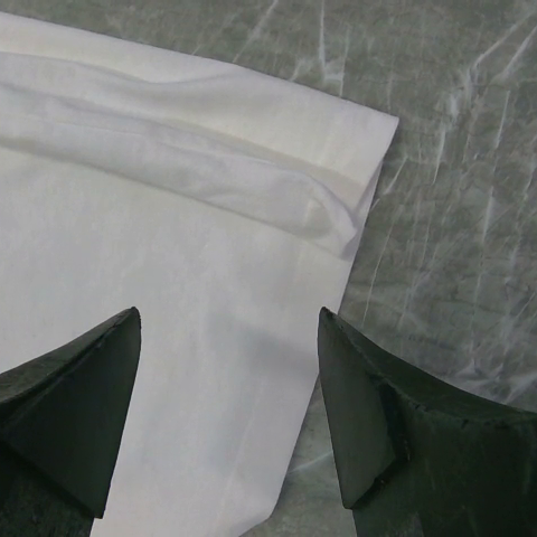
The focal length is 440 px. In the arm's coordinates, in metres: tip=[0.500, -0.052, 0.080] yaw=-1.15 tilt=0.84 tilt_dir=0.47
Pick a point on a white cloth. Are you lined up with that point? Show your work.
White cloth: at (105, 176)
Spot straight below the gripper: (239, 299)
Offset right in the picture ≈ -0.066 m
Offset up in the picture ≈ 0.059 m
Picture right, in the arm's axes = (cos(yaw), sin(yaw)) = (cos(-1.15), sin(-1.15)) = (0.408, -0.913)
Picture up, in the arm's axes = (-sin(yaw), cos(yaw)) = (0.913, 0.408)
Move = offset right * picture right + offset up * picture up = -0.066 * (0.408, -0.913) + 0.059 * (0.913, 0.408) = (0.027, 0.084) m
Goal = tip + move = (0.500, -0.052) + (0.027, 0.084) = (0.527, 0.032) m
Distance to move = sqrt(0.027^2 + 0.084^2) = 0.088 m
Lined up (within 0.02 m)? 0.088 >= 0.02, so no
